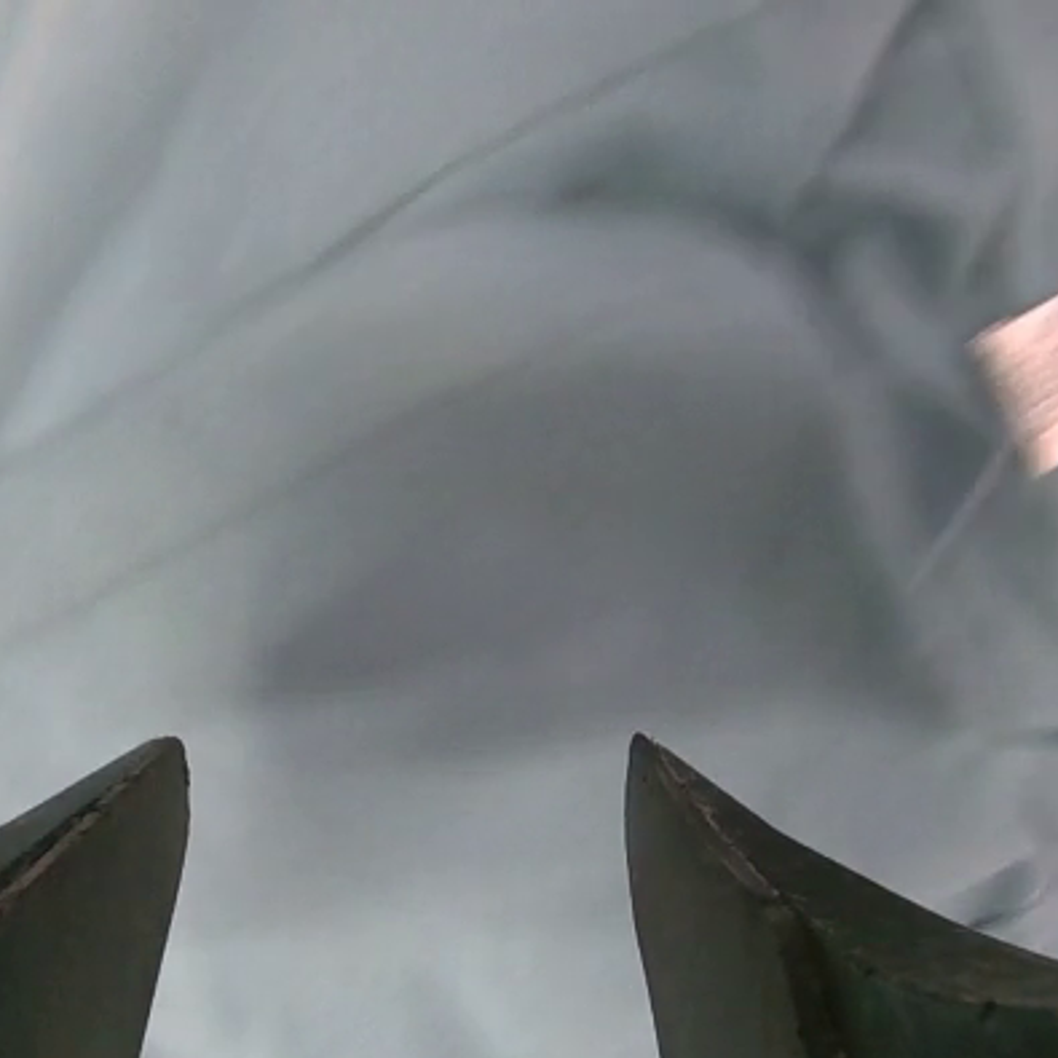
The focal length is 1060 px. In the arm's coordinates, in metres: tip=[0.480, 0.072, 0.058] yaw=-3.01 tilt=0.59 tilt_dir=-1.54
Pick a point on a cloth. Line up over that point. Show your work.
Cloth: at (397, 403)
Going straight down, the gripper lands at: (397, 675)
Error right in the picture: about 0.000 m
Error up in the picture: about 0.047 m
Picture right, in the arm's axes = (cos(yaw), sin(yaw)) = (cos(-3.01), sin(-3.01)) = (-0.991, -0.131)
Picture up, in the arm's axes = (-sin(yaw), cos(yaw)) = (0.131, -0.991)
Move = error right * picture right + error up * picture up = 0.000 * (-0.991, -0.131) + 0.047 * (0.131, -0.991) = (0.006, -0.047) m
New position = tip + move = (0.480, 0.072) + (0.006, -0.047) = (0.486, 0.025) m
Distance to move = sqrt(0.006^2 + (-0.047)^2) = 0.047 m
Lined up before moving (within 0.02 m)? 0.047 >= 0.02, so no
